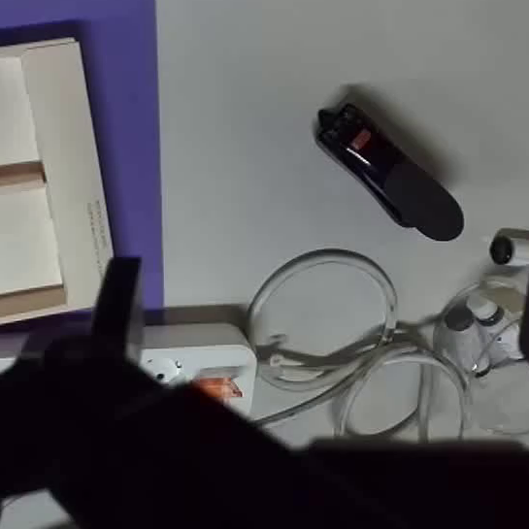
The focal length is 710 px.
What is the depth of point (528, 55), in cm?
54.9
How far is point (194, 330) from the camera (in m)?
0.54
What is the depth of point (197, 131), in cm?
50.2
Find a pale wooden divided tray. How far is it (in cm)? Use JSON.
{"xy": [72, 144], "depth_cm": 47.1}
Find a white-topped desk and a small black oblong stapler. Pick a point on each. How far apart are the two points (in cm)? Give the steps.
White-topped desk: at (258, 38), depth: about 49.0 cm
Small black oblong stapler: at (388, 173), depth: about 50.5 cm
Gap in the image plane: about 13.1 cm
Depth gap = 50.5 - 49.0 = 1.5 cm
Straight-line distance = sqrt(gap in the image plane^2 + depth gap^2) = sqrt(13.1^2 + 1.5^2) = 13.2 cm
